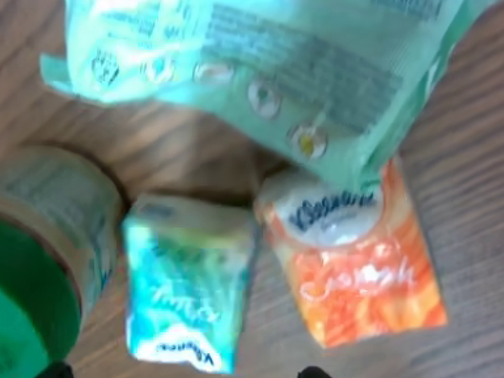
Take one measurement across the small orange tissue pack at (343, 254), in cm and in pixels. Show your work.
Real span ≈ 4.8 cm
Edge pixels: (285, 271), (421, 233)
Span in the image = √((421 - 285)² + (271 - 233)²) = 141 px
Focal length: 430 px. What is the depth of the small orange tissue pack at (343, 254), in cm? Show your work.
Depth = focal length · real span / span in the image = 430 · 4.8 / 141 = 14.6 cm
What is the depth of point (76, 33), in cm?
13.1
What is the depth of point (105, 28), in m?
0.13
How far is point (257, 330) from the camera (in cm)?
21.0
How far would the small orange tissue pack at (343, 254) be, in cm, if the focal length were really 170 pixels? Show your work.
Depth = focal length · real span / span in the image = 170 · 4.8 / 141 = 5.8 cm
